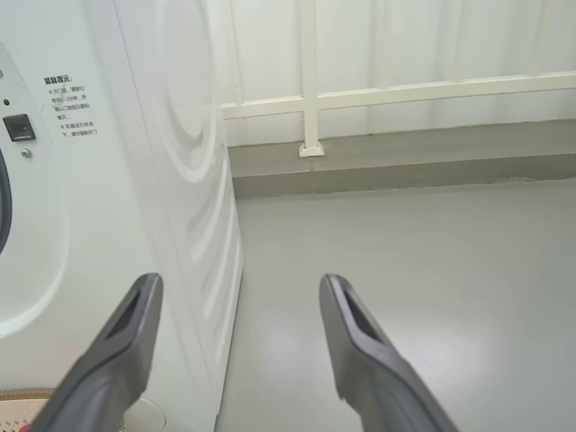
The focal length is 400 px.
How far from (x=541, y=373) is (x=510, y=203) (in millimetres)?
478

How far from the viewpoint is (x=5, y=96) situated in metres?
0.285

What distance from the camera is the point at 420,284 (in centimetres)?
77.7

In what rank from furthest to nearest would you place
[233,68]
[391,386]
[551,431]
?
[233,68]
[551,431]
[391,386]

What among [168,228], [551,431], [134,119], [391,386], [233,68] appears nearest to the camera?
[391,386]

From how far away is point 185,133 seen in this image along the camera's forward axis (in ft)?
1.466

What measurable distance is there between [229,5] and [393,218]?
67.1cm

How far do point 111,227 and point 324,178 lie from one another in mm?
801

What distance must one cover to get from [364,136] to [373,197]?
26.5 cm

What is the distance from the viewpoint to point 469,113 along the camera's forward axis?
1.247 metres

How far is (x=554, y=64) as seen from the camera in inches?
44.00

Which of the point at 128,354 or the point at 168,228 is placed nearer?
the point at 128,354

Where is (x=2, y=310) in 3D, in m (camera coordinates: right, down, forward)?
(-0.320, 0.107, 0.402)

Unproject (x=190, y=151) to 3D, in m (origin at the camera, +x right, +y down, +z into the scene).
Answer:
(-0.117, -0.076, 0.466)

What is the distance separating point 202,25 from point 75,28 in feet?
1.108

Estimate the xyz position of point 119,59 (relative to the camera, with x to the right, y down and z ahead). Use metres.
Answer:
(-0.126, -0.118, 0.284)

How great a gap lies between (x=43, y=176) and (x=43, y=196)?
0.82 inches

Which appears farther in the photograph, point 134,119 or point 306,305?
point 306,305

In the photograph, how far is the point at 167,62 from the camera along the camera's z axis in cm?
39.0

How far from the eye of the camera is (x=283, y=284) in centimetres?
79.6

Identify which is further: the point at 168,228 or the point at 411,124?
the point at 411,124

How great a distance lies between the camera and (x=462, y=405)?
0.568 meters

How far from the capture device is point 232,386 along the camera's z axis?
1.981 ft
